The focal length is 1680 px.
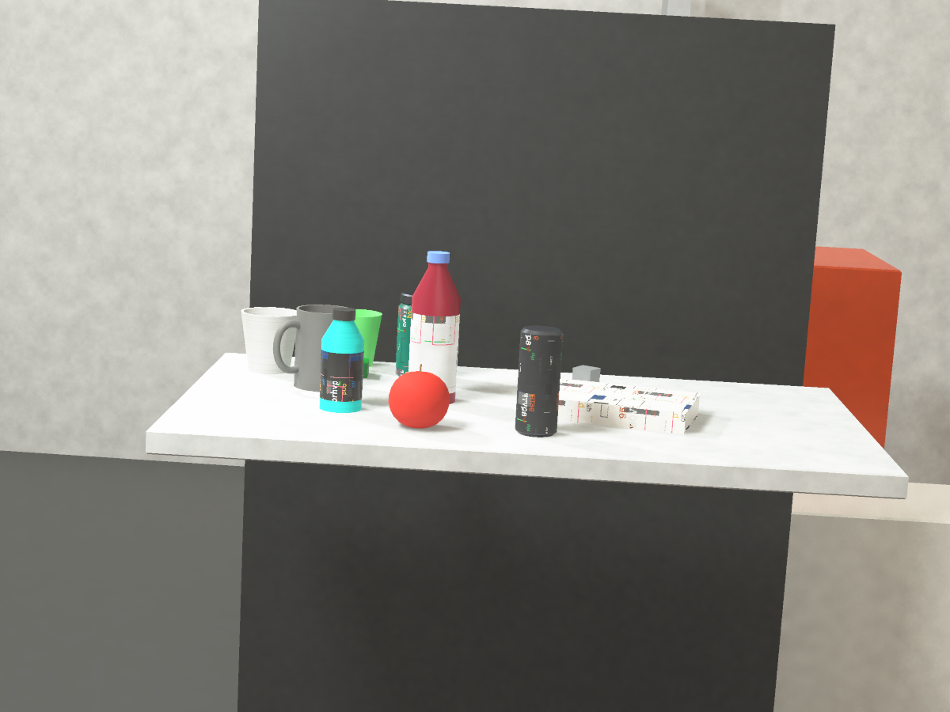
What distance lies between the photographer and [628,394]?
2.261 meters

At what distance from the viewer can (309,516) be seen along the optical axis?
2.895m

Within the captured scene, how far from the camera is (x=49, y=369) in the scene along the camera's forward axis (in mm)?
5184

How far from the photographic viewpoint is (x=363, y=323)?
8.103ft

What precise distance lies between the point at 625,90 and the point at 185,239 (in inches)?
102.17

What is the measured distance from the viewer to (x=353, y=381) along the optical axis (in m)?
2.179

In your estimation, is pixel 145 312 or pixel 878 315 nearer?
pixel 878 315

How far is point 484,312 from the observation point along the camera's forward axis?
282.2 centimetres

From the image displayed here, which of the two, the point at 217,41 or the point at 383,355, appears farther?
the point at 217,41

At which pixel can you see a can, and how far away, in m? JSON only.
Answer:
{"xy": [538, 381], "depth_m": 2.087}

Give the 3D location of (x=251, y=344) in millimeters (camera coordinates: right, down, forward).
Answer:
(-319, -16, 2403)

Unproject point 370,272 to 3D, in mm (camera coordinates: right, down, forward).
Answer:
(-175, -140, 2817)

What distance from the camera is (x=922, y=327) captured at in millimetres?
5019

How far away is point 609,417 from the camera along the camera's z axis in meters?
2.189

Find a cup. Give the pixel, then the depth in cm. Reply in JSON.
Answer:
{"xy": [264, 336], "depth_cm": 239.1}

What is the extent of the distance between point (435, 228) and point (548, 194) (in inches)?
7.72

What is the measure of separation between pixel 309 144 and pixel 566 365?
56.6 centimetres

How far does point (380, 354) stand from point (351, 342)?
2.207ft

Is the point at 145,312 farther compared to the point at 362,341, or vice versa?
the point at 145,312
